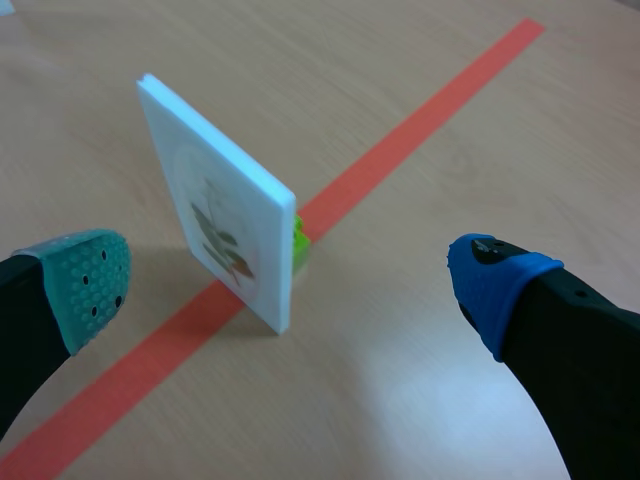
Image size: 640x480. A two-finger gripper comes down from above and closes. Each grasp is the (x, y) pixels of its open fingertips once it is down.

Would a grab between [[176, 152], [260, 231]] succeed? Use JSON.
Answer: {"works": false, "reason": "too_narrow"}

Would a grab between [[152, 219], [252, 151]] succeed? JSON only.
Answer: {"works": true}

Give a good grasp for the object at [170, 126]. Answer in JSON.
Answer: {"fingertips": [[140, 133], [320, 287]]}

